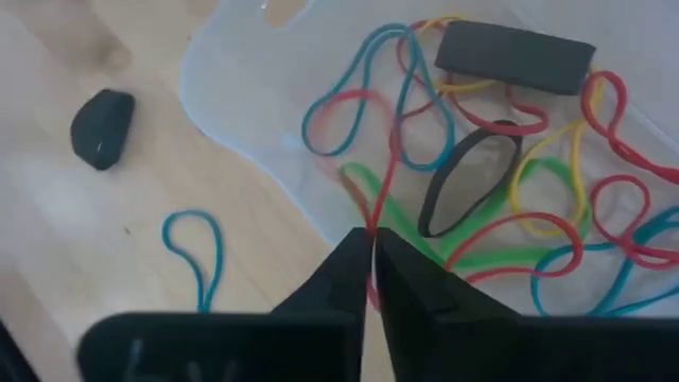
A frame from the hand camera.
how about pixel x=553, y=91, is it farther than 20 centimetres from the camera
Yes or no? no
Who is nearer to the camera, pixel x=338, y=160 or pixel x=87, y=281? Going with pixel x=338, y=160.
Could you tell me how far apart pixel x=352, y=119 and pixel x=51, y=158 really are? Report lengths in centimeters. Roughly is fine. Straight line: 23 centimetres.
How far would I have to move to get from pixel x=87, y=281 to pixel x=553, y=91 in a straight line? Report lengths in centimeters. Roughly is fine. About 30 centimetres, straight-line.
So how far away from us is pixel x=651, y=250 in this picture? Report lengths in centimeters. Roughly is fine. 14 centimetres from the camera.
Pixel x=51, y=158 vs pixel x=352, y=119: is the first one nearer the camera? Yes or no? no
